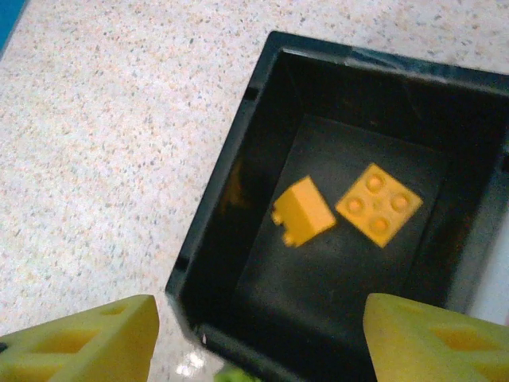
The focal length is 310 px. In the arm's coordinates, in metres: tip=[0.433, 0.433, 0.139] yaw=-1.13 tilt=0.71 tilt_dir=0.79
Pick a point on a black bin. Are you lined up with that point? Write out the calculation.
Black bin: pixel (238, 143)
Spot straight below the gripper: (310, 281)
Offset right in the picture ≈ -0.022 m
Offset up in the picture ≈ 0.069 m
Picture right, in the arm's axes = (cos(yaw), sin(yaw)) = (cos(-1.13), sin(-1.13)) = (0.427, -0.904)
Picture up, in the arm's axes = (-sin(yaw), cos(yaw)) = (0.904, 0.427)
Move = offset right × picture right + offset up × picture up = -0.022 × (0.427, -0.904) + 0.069 × (0.904, 0.427) = (0.053, 0.049) m
Goal = tip + move = (0.433, 0.433) + (0.053, 0.049) = (0.486, 0.482) m
Distance to move = √(0.053² + 0.049²) = 0.072 m
Lined up (within 0.02 m)? 0.072 ≥ 0.02, so no
